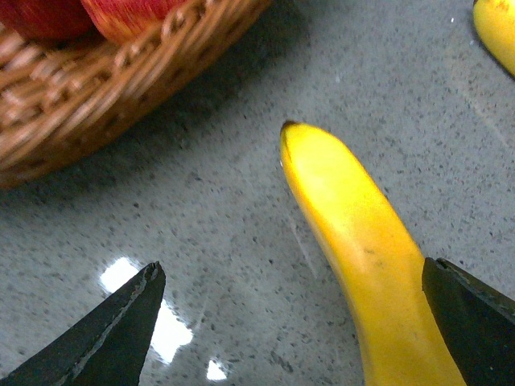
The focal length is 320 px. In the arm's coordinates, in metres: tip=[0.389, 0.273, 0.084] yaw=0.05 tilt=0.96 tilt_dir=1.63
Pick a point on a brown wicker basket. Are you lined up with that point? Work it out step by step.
Brown wicker basket: pixel (72, 96)
Going straight down, the gripper lands at: (274, 294)
Offset right in the picture ≈ -0.071 m
Offset up in the picture ≈ 0.054 m
Picture right, in the arm's axes = (cos(yaw), sin(yaw)) = (cos(0.05), sin(0.05)) = (0.999, 0.050)
Picture up, in the arm's axes = (-sin(yaw), cos(yaw)) = (-0.050, 0.999)
Move = offset right × picture right + offset up × picture up = -0.071 × (0.999, 0.050) + 0.054 × (-0.050, 0.999) = (-0.074, 0.050) m
New position = tip + move = (0.389, 0.273) + (-0.074, 0.050) = (0.315, 0.323) m
Distance to move = √((-0.074)² + 0.050²) = 0.089 m
Lined up (within 0.02 m)? 0.089 ≥ 0.02, so no
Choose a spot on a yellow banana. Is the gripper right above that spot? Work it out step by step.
Yellow banana: pixel (376, 260)
Going straight down, the gripper lands at: (274, 294)
Offset right in the picture ≈ 0.039 m
Offset up in the picture ≈ 0.009 m
Picture right, in the arm's axes = (cos(yaw), sin(yaw)) = (cos(0.05), sin(0.05)) = (0.999, 0.050)
Picture up, in the arm's axes = (-sin(yaw), cos(yaw)) = (-0.050, 0.999)
Move = offset right × picture right + offset up × picture up = 0.039 × (0.999, 0.050) + 0.009 × (-0.050, 0.999) = (0.039, 0.011) m
New position = tip + move = (0.389, 0.273) + (0.039, 0.011) = (0.428, 0.284) m
Distance to move = √(0.039² + 0.011²) = 0.041 m
Lined up (within 0.02 m)? 0.041 ≥ 0.02, so no
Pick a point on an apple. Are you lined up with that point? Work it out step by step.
Apple: pixel (36, 19)
Going straight down, the gripper lands at: (274, 294)
Offset right in the picture ≈ -0.119 m
Offset up in the picture ≈ 0.123 m
Picture right, in the arm's axes = (cos(yaw), sin(yaw)) = (cos(0.05), sin(0.05)) = (0.999, 0.050)
Picture up, in the arm's axes = (-sin(yaw), cos(yaw)) = (-0.050, 0.999)
Move = offset right × picture right + offset up × picture up = -0.119 × (0.999, 0.050) + 0.123 × (-0.050, 0.999) = (-0.125, 0.117) m
New position = tip + move = (0.389, 0.273) + (-0.125, 0.117) = (0.264, 0.390) m
Distance to move = √((-0.125)² + 0.117²) = 0.171 m
Lined up (within 0.02 m)? 0.171 ≥ 0.02, so no
